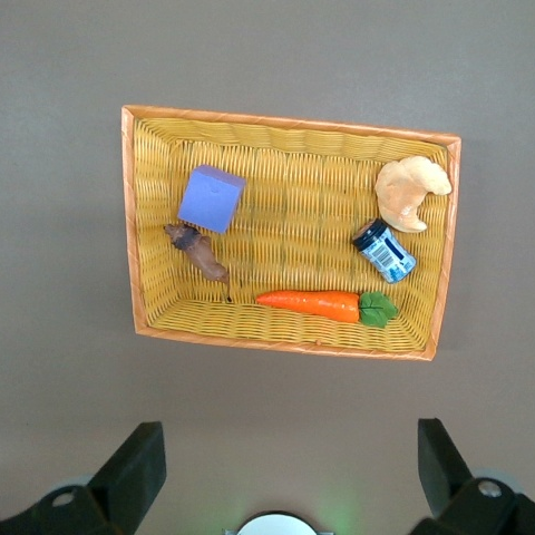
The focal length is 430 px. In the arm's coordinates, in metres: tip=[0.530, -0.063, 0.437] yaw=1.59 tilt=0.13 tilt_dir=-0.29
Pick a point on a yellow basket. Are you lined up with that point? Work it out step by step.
Yellow basket: at (310, 172)
Going straight down, the gripper lands at: (322, 236)
Error right in the picture ≈ -0.015 m
Error up in the picture ≈ 0.085 m
Picture right, in the arm's axes = (cos(yaw), sin(yaw)) = (cos(1.59), sin(1.59)) = (-0.019, 1.000)
Picture up, in the arm's axes = (-sin(yaw), cos(yaw)) = (-1.000, -0.019)
Move = error right · picture right + error up · picture up = -0.015 · (-0.019, 1.000) + 0.085 · (-1.000, -0.019) = (-0.085, -0.017) m
New position = tip + move = (0.530, -0.063) + (-0.085, -0.017) = (0.445, -0.080) m
Distance to move = √((-0.085)² + (-0.017)²) = 0.087 m
Lined up (within 0.02 m)? 0.087 ≥ 0.02, so no
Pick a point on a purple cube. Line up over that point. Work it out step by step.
Purple cube: at (213, 190)
Going straight down, the gripper lands at: (322, 236)
Error right in the picture ≈ -0.127 m
Error up in the picture ≈ 0.067 m
Picture right, in the arm's axes = (cos(yaw), sin(yaw)) = (cos(1.59), sin(1.59)) = (-0.019, 1.000)
Picture up, in the arm's axes = (-sin(yaw), cos(yaw)) = (-1.000, -0.019)
Move = error right · picture right + error up · picture up = -0.127 · (-0.019, 1.000) + 0.067 · (-1.000, -0.019) = (-0.065, -0.128) m
New position = tip + move = (0.530, -0.063) + (-0.065, -0.128) = (0.465, -0.191) m
Distance to move = √((-0.065)² + (-0.128)²) = 0.144 m
Already lined up (within 0.02 m)? 0.144 ≥ 0.02, so no
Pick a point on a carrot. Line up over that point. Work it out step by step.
Carrot: at (371, 309)
Going straight down, the gripper lands at: (322, 236)
Error right in the picture ≈ 0.064 m
Error up in the picture ≈ -0.091 m
Picture right, in the arm's axes = (cos(yaw), sin(yaw)) = (cos(1.59), sin(1.59)) = (-0.019, 1.000)
Picture up, in the arm's axes = (-sin(yaw), cos(yaw)) = (-1.000, -0.019)
Move = error right · picture right + error up · picture up = 0.064 · (-0.019, 1.000) + (-0.091) · (-1.000, -0.019) = (0.090, 0.066) m
New position = tip + move = (0.530, -0.063) + (0.090, 0.066) = (0.620, 0.003) m
Distance to move = √(0.090² + 0.066²) = 0.112 m
Already lined up (within 0.02 m)? 0.112 ≥ 0.02, so no
